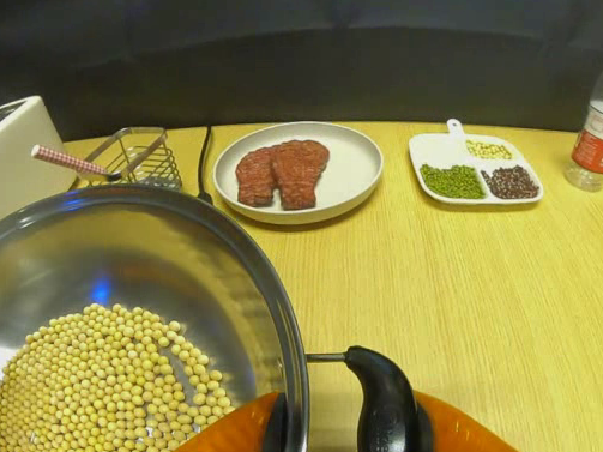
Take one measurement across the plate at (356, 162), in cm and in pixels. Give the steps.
Real size ≈ 20.8 cm
Edges: (211, 172), (380, 172)
Size in the image = 380 - 211 = 169 px
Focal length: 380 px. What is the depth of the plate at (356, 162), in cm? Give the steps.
Depth = focal length × real size / size in the image = 380 × 20.8 / 169 = 46.8 cm
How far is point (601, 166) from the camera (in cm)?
40.9
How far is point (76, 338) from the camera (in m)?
0.204
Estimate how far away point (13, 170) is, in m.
0.333
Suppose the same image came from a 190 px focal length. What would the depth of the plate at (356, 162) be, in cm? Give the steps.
Depth = focal length × real size / size in the image = 190 × 20.8 / 169 = 23.4 cm
